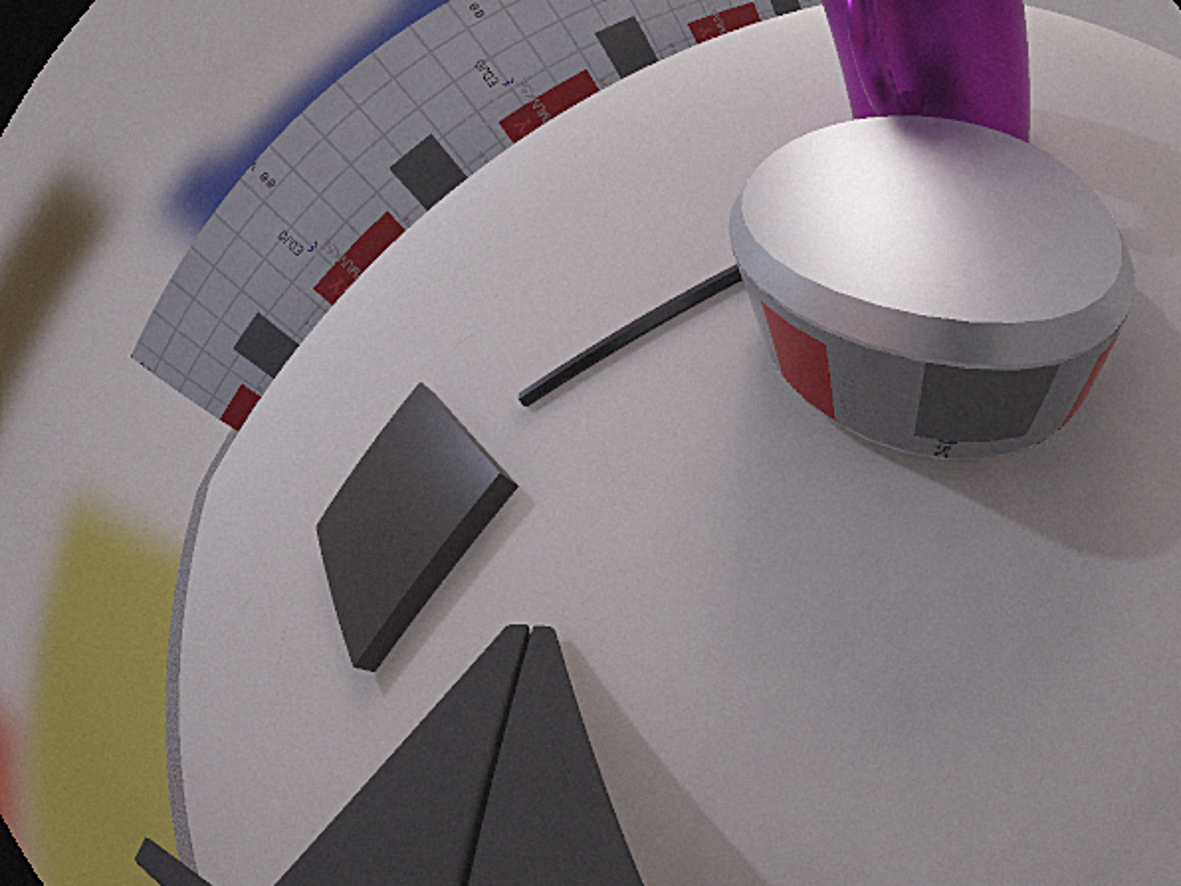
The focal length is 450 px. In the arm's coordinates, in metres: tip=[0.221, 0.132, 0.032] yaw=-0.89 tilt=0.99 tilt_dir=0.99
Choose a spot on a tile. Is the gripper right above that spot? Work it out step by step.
Tile: pixel (405, 522)
Where the gripper would land, going straight down: (542, 633)
Offset right in the image ≈ -0.049 m
Offset up in the image ≈ 0.030 m
Image right, in the arm's axes = (cos(yaw), sin(yaw)) = (cos(-0.89), sin(-0.89)) = (0.629, -0.777)
Image up, in the arm's axes = (-sin(yaw), cos(yaw)) = (0.777, 0.629)
Move = offset right × image right + offset up × image up = -0.049 × (0.629, -0.777) + 0.030 × (0.777, 0.629) = (-0.008, 0.057) m
New position = tip + move = (0.221, 0.132) + (-0.008, 0.057) = (0.213, 0.189) m
Distance to move = √((-0.008)² + 0.057²) = 0.058 m
Lined up (within 0.02 m)? 0.058 ≥ 0.02, so no
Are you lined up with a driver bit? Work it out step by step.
Driver bit: pixel (631, 333)
Where the gripper would land, going straight down: (542, 633)
Offset right in the image ≈ 0.022 m
Offset up in the image ≈ 0.078 m
Image right, in the arm's axes = (cos(yaw), sin(yaw)) = (cos(-0.89), sin(-0.89)) = (0.629, -0.777)
Image up, in the arm's axes = (-sin(yaw), cos(yaw)) = (0.777, 0.629)
Move = offset right × image right + offset up × image up = 0.022 × (0.629, -0.777) + 0.078 × (0.777, 0.629) = (0.074, 0.032) m
New position = tip + move = (0.221, 0.132) + (0.074, 0.032) = (0.295, 0.164) m
Distance to move = √(0.074² + 0.032²) = 0.081 m
Lined up (within 0.02 m)? 0.081 ≥ 0.02, so no
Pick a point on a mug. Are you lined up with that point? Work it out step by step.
Mug: pixel (926, 78)
Where the gripper would land, going straight down: (542, 633)
Offset right in the image ≈ 0.141 m
Offset up in the image ≈ 0.139 m
Image right, in the arm's axes = (cos(yaw), sin(yaw)) = (cos(-0.89), sin(-0.89)) = (0.629, -0.777)
Image up, in the arm's axes = (-sin(yaw), cos(yaw)) = (0.777, 0.629)
Move = offset right × image right + offset up × image up = 0.141 × (0.629, -0.777) + 0.139 × (0.777, 0.629) = (0.197, -0.022) m
New position = tip + move = (0.221, 0.132) + (0.197, -0.022) = (0.418, 0.110) m
Distance to move = √(0.197² + (-0.022)²) = 0.198 m
Lined up (within 0.02 m)? 0.198 ≥ 0.02, so no
